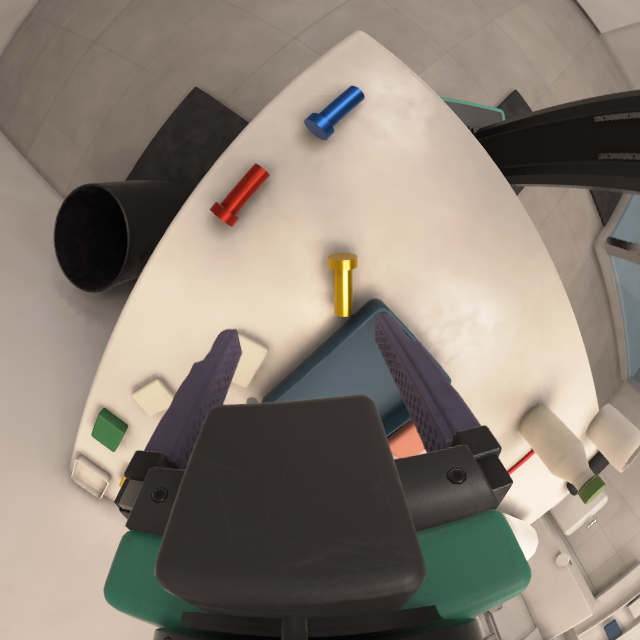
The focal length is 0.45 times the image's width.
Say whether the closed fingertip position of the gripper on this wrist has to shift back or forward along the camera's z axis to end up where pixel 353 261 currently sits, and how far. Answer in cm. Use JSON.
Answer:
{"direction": "forward", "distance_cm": 4.8}

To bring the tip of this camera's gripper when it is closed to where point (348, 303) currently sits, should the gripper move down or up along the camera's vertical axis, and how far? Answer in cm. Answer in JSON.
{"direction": "up", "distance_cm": 2.2}

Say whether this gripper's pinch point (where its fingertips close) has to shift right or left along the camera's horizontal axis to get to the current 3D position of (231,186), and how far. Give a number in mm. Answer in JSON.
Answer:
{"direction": "left", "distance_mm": 64}

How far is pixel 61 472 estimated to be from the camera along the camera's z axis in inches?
12.70

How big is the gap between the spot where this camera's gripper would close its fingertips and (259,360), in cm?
10.5

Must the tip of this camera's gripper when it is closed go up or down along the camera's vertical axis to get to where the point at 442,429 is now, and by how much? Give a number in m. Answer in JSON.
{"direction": "down", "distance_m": 0.025}

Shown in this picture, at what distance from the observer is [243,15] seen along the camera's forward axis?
0.648 m

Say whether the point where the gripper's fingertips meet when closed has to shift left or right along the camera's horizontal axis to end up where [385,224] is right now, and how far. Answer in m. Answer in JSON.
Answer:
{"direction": "right", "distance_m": 0.063}

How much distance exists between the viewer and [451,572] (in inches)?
1.22

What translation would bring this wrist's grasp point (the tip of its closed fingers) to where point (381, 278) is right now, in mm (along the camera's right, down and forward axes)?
(62, -45, 78)

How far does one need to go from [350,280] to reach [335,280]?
0.012 metres

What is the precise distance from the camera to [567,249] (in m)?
1.102

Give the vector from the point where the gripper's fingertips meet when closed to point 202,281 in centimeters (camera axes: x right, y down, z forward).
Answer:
(-9.6, -4.3, 6.8)

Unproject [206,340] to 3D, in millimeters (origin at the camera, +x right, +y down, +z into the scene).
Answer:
(-108, 20, 258)

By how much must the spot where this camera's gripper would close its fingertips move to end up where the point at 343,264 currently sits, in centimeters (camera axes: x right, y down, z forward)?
(2.6, -5.1, 4.7)

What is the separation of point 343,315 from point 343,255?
50 millimetres

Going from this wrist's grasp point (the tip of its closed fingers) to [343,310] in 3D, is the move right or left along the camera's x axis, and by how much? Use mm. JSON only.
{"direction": "right", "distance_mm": 27}

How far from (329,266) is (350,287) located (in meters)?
0.024

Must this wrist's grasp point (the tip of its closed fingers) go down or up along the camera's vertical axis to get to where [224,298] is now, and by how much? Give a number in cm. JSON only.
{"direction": "up", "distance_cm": 2.8}

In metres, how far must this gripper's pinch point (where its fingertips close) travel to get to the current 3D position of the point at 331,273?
0.090
